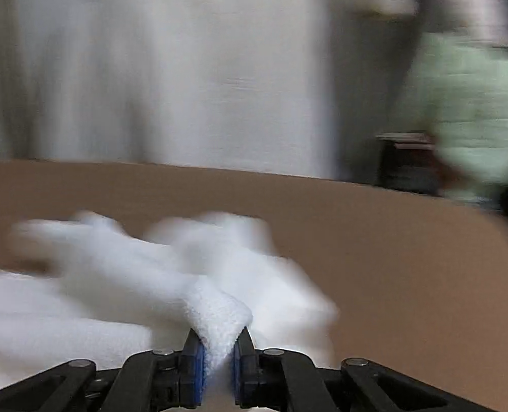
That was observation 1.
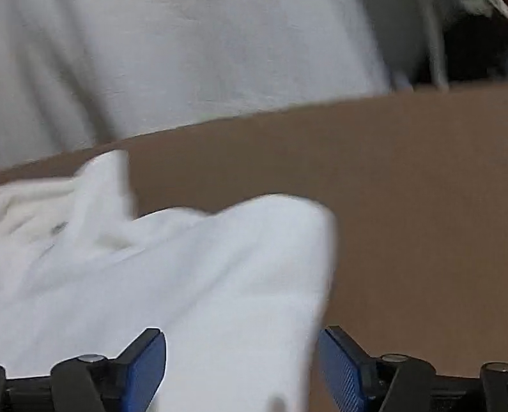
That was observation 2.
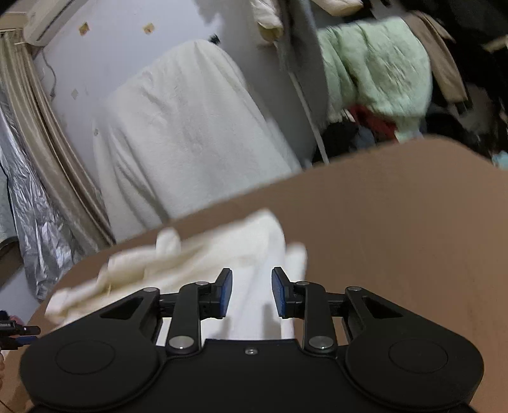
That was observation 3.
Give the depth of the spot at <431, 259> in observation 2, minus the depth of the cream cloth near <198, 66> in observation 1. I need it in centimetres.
-69.3 centimetres
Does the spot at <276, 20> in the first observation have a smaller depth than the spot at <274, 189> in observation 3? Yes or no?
no
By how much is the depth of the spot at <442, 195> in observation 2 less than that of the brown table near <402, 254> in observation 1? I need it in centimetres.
26.5 centimetres
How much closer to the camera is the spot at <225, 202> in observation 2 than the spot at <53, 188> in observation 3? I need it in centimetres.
58.0 centimetres
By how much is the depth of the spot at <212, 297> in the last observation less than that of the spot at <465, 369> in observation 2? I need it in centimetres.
11.7 centimetres
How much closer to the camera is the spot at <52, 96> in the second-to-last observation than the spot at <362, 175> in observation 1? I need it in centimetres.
34.3 centimetres
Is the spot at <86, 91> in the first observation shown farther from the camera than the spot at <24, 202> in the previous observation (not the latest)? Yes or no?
yes
